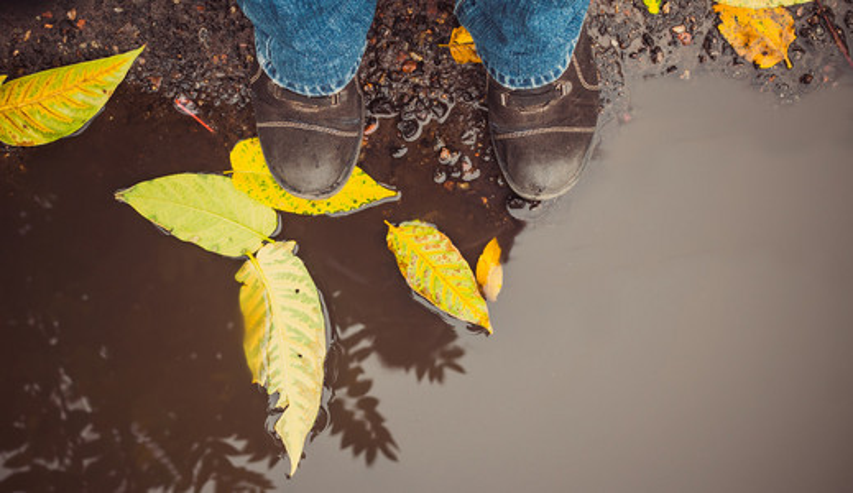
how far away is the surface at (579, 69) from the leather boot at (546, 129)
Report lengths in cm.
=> around 6.5 cm
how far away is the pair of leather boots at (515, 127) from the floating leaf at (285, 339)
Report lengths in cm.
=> around 29.6 cm
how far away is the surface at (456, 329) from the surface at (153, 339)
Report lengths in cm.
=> around 30.2 cm
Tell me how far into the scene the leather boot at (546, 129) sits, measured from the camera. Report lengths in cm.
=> around 69.0 cm
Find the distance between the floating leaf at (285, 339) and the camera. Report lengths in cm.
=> around 68.9 cm
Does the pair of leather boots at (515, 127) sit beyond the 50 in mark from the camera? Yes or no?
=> no
